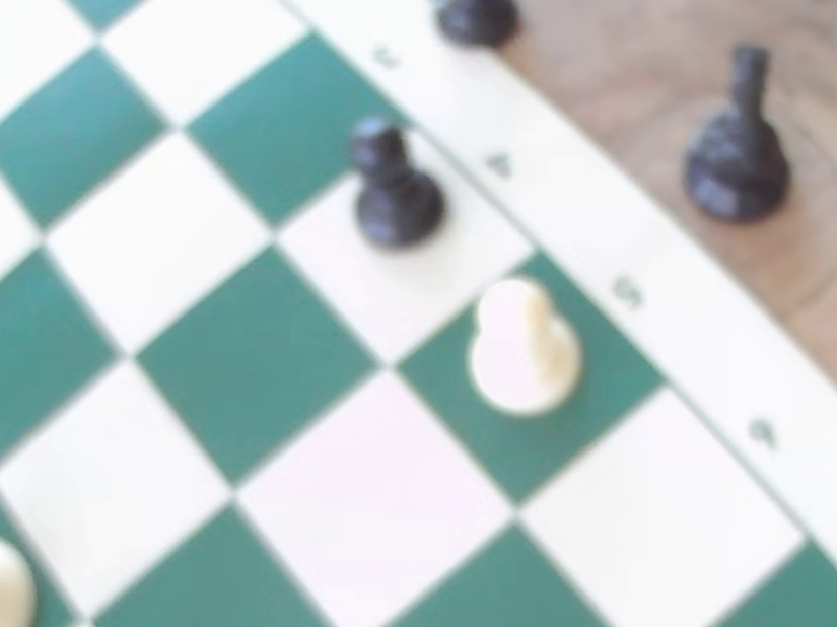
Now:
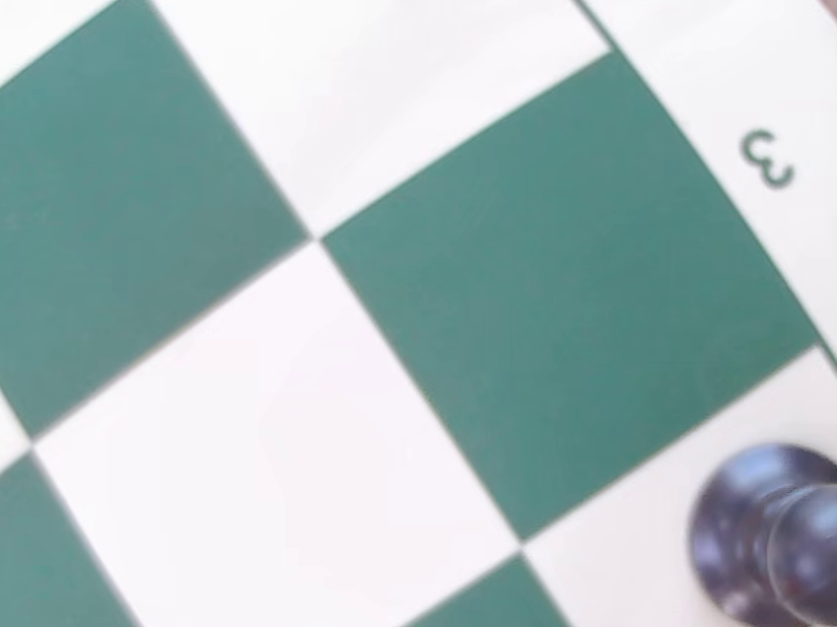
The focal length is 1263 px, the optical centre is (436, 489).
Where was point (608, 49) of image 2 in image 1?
[307, 29]
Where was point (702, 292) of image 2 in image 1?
[355, 115]
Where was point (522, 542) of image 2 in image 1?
[274, 234]
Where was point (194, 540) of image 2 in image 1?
[119, 263]
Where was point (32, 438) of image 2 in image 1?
[43, 235]
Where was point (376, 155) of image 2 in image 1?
[204, 89]
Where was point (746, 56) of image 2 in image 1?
[374, 15]
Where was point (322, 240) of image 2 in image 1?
[179, 127]
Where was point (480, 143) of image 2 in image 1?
[250, 75]
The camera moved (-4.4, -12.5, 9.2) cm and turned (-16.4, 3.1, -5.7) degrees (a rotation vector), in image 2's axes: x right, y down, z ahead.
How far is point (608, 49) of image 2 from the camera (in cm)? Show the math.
Same point in image 1: (307, 29)
Lens distortion: too large to triangulate
Estimated depth ≈ 12.1 cm
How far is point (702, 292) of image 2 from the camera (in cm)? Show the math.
Same point in image 1: (355, 115)
Lens distortion: too large to triangulate
Estimated depth ≈ 12.1 cm
